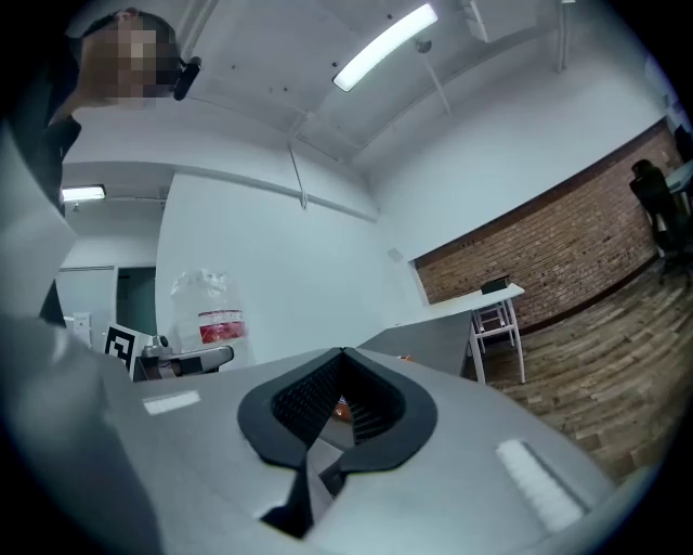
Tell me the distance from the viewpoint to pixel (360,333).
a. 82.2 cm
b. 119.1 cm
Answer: b. 119.1 cm
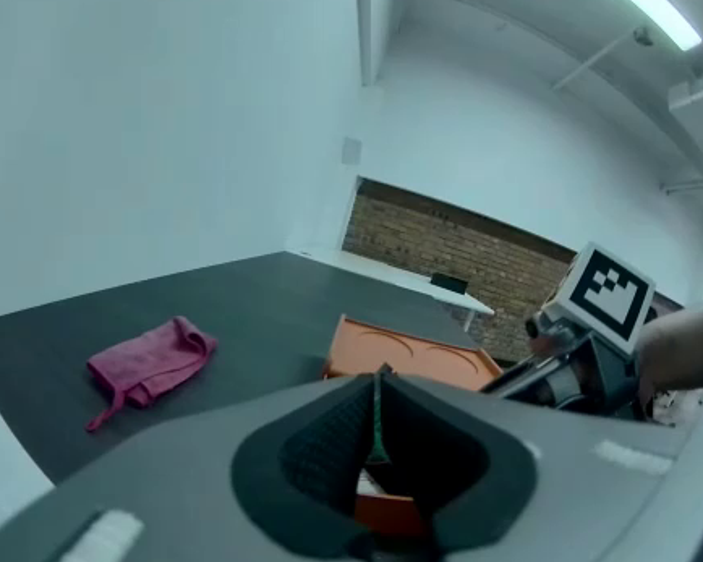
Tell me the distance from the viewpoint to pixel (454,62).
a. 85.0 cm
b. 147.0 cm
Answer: b. 147.0 cm
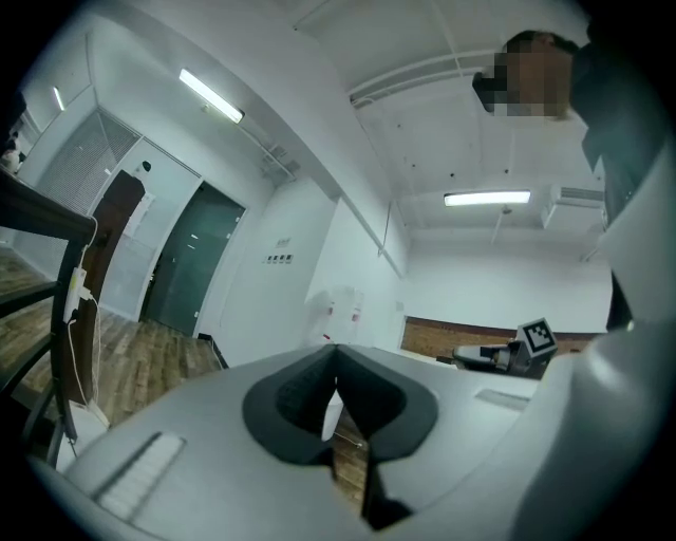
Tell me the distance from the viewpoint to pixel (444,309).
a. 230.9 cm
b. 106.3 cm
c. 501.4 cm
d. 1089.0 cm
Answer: a. 230.9 cm
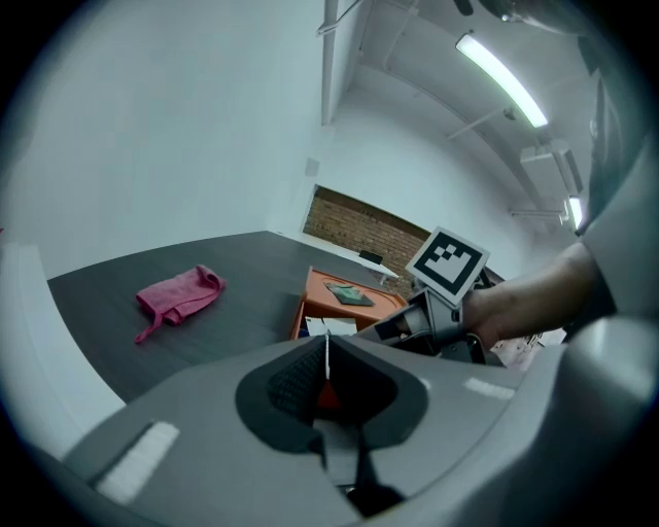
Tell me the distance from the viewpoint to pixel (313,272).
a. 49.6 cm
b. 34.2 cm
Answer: b. 34.2 cm
